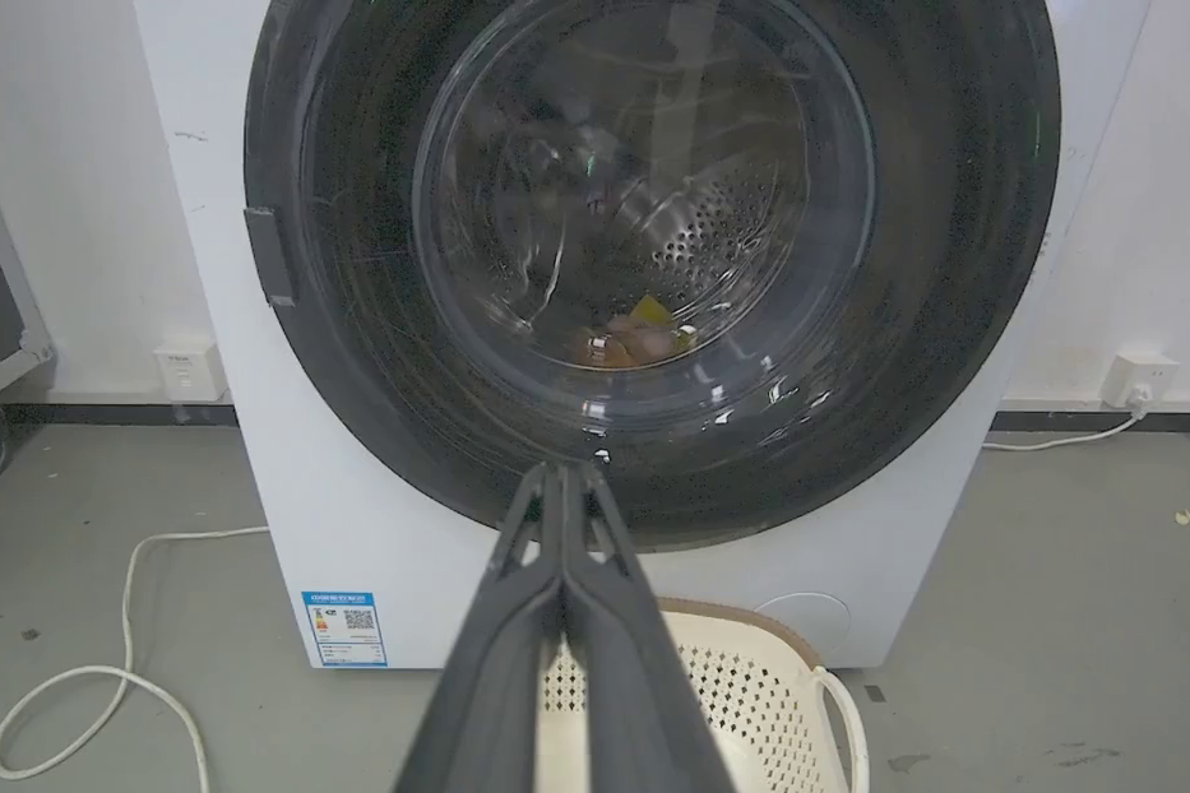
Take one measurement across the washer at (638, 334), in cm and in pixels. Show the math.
Real span ≈ 60.0 cm
Opposite edges: (217, 334), (1024, 334)
Span in the image = 1024 - 217 = 807 px
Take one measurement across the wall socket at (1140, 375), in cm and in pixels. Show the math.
Real span ≈ 10.6 cm
Opposite edges: (1124, 408), (1152, 352)
Span in the image = √((1152 - 1124)² + (408 - 352)²) = 63 px
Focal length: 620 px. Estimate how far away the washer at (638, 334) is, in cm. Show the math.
Depth = focal length × real span / span in the image = 620 × 60.0 / 807 = 46.1 cm
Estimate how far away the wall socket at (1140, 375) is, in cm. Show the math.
Depth = focal length × real span / span in the image = 620 × 10.6 / 63 = 104.3 cm
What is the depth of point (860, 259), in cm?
41.7
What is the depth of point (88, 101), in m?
0.854
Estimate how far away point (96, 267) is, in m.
0.986
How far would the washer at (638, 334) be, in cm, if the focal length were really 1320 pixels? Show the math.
Depth = focal length × real span / span in the image = 1320 × 60.0 / 807 = 98.1 cm
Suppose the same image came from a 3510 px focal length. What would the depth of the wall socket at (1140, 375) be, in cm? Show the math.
Depth = focal length × real span / span in the image = 3510 × 10.6 / 63 = 590.6 cm
